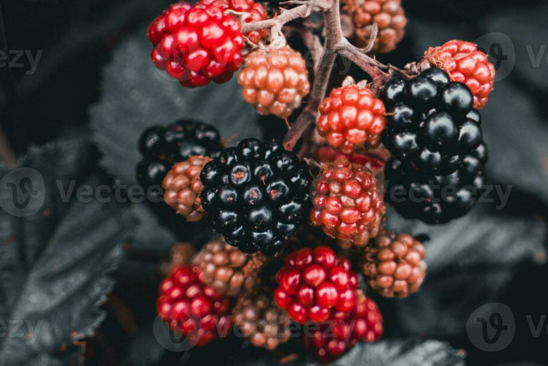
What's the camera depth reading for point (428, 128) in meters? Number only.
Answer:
0.121
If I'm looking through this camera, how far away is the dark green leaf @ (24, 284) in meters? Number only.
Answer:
0.165
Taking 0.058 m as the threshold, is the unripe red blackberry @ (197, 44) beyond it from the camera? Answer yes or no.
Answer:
Yes.
